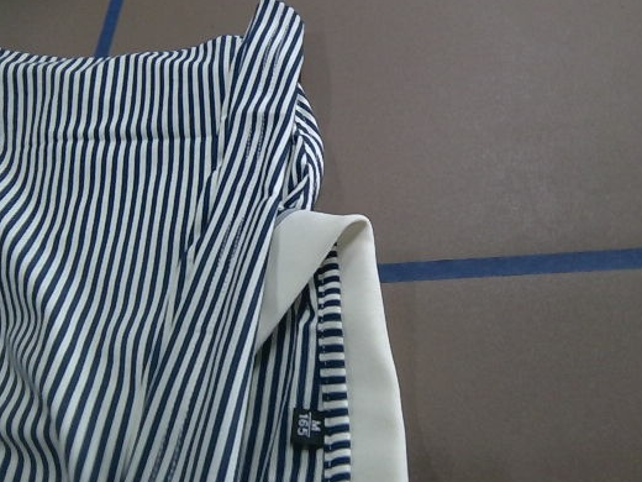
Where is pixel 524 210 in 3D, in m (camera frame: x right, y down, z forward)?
(0.097, -0.014, 0.271)

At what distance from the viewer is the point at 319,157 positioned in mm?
303

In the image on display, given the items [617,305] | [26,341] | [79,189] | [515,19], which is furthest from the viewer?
[515,19]

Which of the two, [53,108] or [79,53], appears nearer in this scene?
[53,108]

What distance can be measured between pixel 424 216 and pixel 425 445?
10.7cm

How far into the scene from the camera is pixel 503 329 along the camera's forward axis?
245mm

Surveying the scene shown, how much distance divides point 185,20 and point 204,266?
19.8cm

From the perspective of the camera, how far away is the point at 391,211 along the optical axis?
11.17 inches

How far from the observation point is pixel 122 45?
1.250 feet

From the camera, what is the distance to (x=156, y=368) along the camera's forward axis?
0.248 metres

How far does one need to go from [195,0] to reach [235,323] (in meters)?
0.252

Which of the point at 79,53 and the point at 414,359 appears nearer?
the point at 414,359

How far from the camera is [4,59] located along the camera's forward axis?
1.202 feet

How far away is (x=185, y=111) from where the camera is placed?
32.7cm

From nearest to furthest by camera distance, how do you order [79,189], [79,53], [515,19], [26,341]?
[26,341] → [79,189] → [515,19] → [79,53]

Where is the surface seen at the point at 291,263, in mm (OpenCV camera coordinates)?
(-13, 10, 261)

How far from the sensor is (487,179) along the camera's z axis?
0.283m

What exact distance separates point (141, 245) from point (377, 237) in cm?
11.9

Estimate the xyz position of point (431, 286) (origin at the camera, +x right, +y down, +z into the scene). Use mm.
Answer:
(51, 21, 261)

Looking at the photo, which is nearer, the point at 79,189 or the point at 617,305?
the point at 617,305

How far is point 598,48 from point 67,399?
320mm

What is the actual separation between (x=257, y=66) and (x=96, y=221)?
0.123 metres

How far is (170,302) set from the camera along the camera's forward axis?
26.5 centimetres
